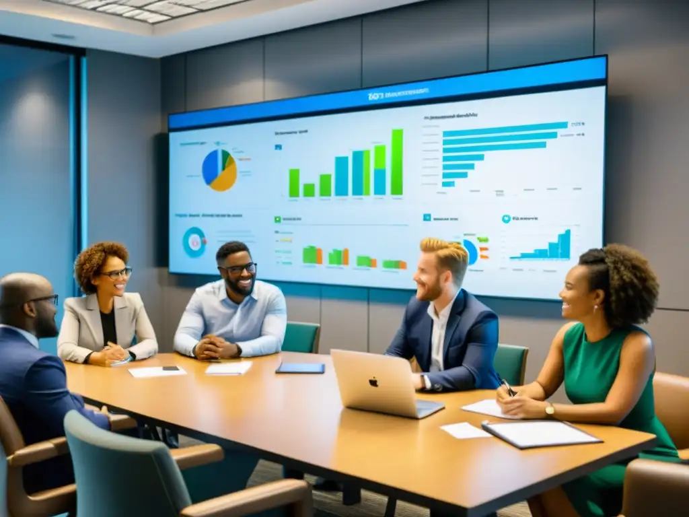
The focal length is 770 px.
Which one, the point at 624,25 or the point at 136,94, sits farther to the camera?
the point at 136,94

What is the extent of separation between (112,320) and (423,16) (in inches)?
126

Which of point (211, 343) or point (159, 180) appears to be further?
point (159, 180)

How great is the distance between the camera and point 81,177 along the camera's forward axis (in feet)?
24.2

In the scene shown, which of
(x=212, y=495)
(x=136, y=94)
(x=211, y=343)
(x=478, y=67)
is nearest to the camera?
(x=212, y=495)

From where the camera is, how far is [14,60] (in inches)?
272

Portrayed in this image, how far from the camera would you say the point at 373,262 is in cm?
593

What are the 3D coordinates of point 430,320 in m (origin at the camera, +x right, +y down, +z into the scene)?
(0.41, 0.29, 3.67)

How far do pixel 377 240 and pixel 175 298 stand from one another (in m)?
2.71

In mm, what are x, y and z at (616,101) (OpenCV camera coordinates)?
(1700, -977, 4789)

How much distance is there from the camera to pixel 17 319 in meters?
2.88

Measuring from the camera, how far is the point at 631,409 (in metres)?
2.88

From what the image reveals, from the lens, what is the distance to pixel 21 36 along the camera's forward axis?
6.77m

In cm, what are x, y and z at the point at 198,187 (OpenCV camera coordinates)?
(-139, -68, 731)

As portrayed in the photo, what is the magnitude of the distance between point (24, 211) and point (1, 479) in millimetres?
4825

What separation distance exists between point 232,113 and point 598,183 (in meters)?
3.52

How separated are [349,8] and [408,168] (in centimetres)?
133

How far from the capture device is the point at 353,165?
6.05 m

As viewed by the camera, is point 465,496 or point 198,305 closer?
point 465,496

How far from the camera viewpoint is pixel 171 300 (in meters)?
7.74

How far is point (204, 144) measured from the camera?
7.20 m

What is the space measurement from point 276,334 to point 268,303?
8.1 inches

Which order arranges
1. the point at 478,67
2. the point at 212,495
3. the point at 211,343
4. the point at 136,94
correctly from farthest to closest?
1. the point at 136,94
2. the point at 478,67
3. the point at 211,343
4. the point at 212,495
